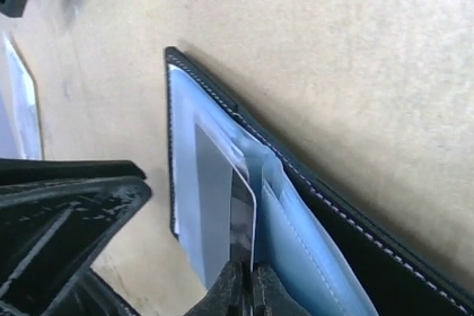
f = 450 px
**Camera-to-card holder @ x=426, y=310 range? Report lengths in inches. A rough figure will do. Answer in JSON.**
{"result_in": 4}

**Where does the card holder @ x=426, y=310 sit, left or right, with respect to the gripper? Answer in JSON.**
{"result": "right"}

